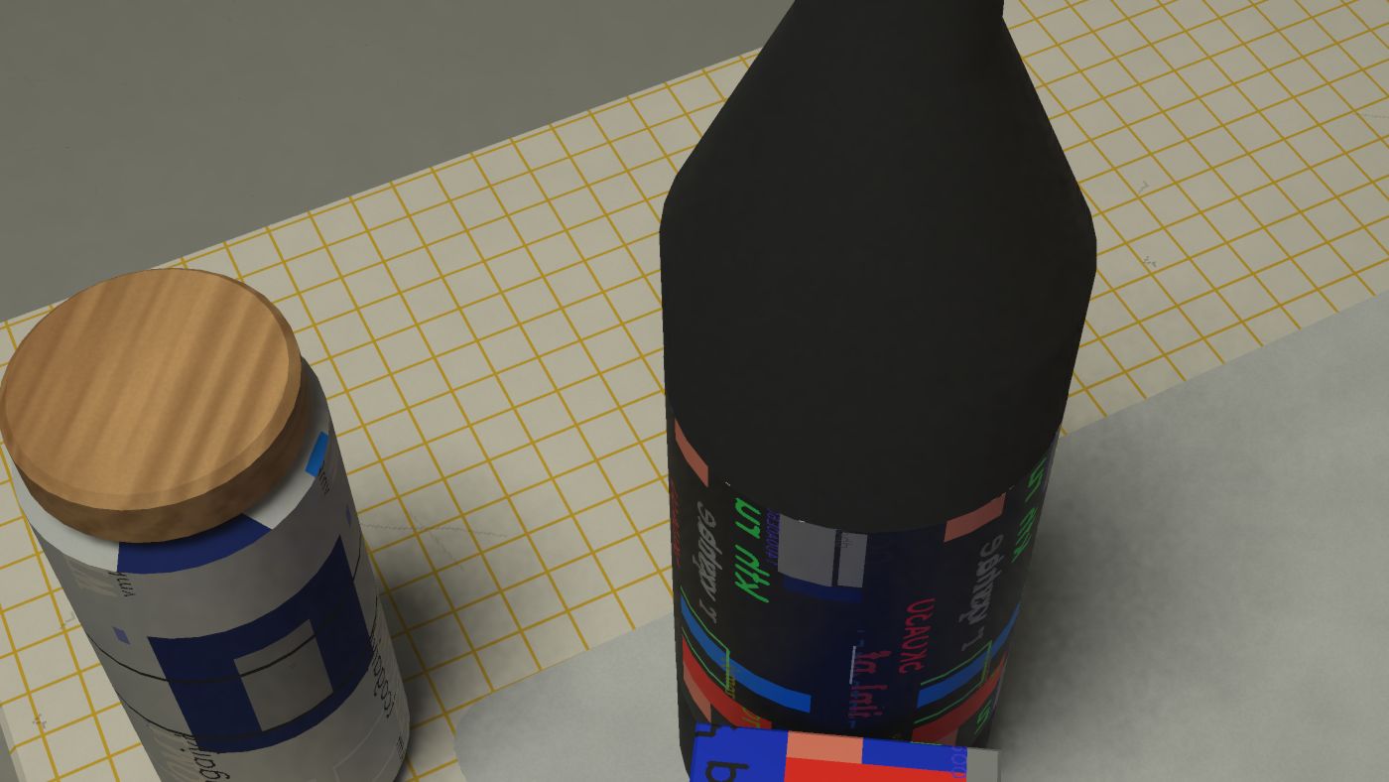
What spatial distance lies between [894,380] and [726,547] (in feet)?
0.23

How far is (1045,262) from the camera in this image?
33.2cm

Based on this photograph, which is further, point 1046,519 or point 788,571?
point 1046,519

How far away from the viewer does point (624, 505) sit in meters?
0.54

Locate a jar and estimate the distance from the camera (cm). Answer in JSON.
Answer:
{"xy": [205, 530], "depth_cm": 38.0}

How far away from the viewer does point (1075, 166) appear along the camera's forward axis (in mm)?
614

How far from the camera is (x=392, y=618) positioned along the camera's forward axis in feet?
1.72

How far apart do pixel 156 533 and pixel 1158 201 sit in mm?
341

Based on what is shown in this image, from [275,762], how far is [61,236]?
1.47 meters

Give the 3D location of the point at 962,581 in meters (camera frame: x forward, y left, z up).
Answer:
(0.384, -0.050, -0.036)

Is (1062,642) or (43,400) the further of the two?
(1062,642)

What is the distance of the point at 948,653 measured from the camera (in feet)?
1.33

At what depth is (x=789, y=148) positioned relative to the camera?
31.7cm

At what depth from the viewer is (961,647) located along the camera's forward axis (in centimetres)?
40.8

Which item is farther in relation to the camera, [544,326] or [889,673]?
[544,326]

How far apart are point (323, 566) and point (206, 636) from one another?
27 millimetres

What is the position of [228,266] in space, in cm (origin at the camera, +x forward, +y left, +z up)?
(59.5, 13.6, 3.6)

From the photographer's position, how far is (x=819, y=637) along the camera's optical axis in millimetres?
394
